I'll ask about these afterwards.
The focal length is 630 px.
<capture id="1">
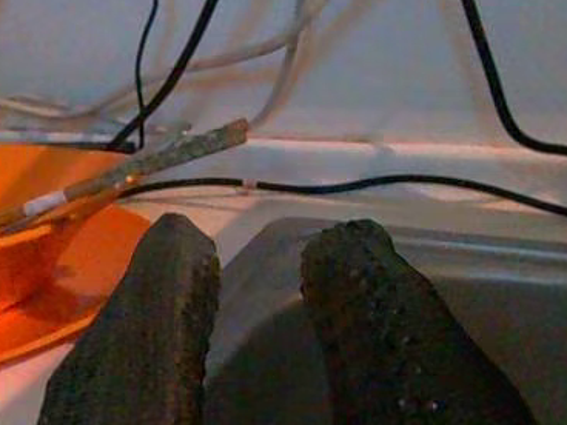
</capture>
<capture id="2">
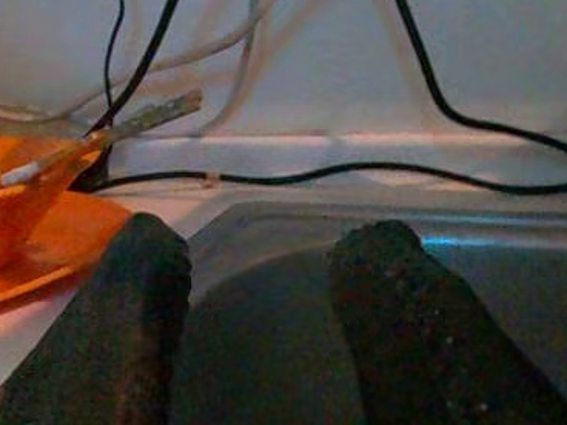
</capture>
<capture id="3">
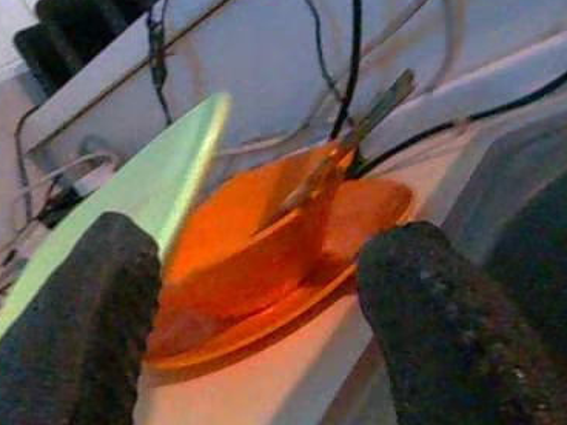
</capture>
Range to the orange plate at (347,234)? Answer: 16.2 inches
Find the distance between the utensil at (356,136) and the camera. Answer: 14.0 inches
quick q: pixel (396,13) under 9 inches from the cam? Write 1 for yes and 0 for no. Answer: 0
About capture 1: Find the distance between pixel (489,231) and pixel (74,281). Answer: 9.8 inches
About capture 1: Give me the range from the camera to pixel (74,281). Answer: 12.8 inches
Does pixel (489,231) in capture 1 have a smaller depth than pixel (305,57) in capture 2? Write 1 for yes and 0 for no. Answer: 1
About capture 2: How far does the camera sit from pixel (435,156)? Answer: 17.6 inches
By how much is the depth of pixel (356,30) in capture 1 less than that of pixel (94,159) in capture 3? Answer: 16.3 inches
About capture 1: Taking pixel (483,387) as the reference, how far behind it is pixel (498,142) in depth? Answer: 13.6 inches
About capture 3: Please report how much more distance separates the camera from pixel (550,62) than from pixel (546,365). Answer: 15.6 inches
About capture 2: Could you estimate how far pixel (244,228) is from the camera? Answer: 15.7 inches
